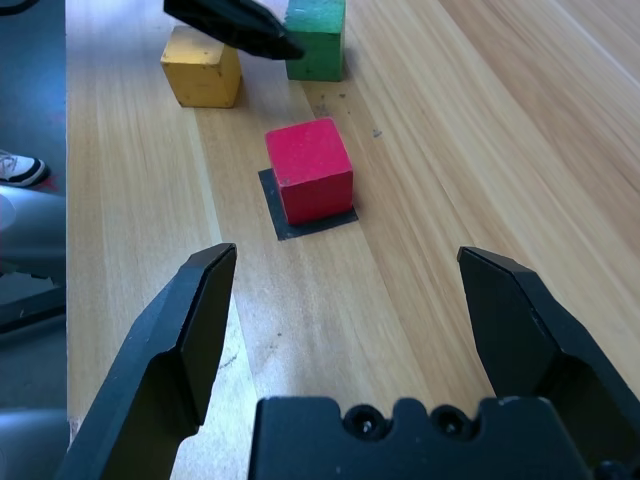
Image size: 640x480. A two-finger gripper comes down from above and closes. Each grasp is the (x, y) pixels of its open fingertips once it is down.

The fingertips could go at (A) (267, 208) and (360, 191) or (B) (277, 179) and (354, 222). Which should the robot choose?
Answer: A

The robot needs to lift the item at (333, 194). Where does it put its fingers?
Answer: [[258, 196], [360, 171]]

